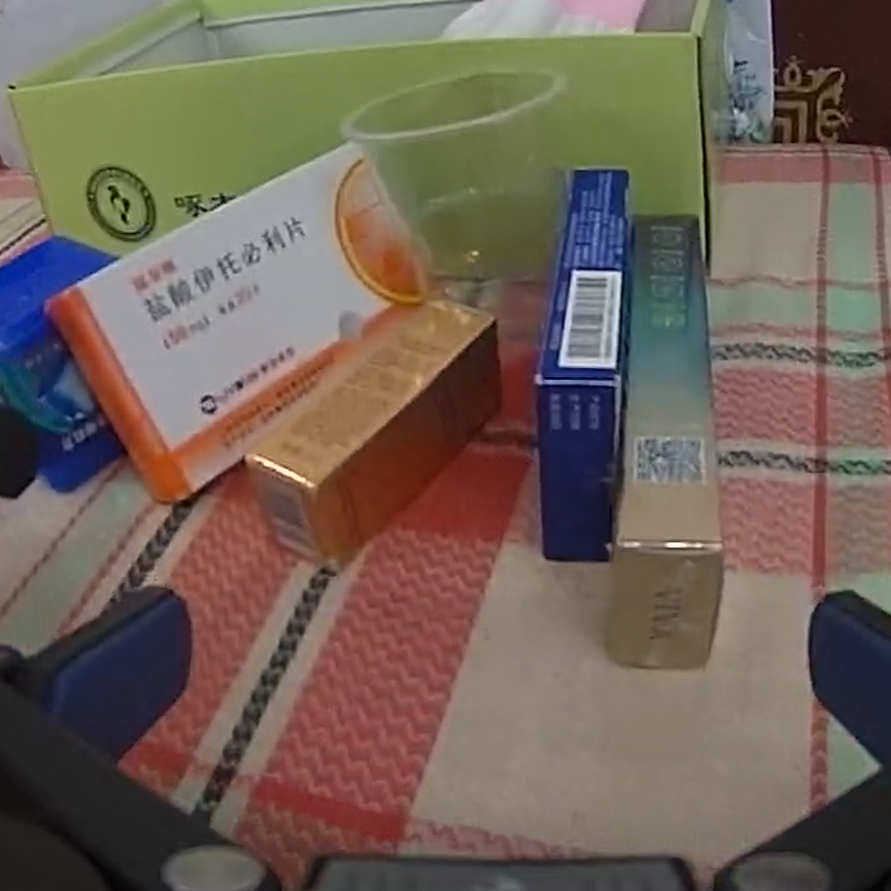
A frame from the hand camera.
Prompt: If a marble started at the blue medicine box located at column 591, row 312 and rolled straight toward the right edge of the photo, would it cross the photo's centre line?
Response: no

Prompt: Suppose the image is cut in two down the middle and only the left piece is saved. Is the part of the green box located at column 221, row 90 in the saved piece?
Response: yes

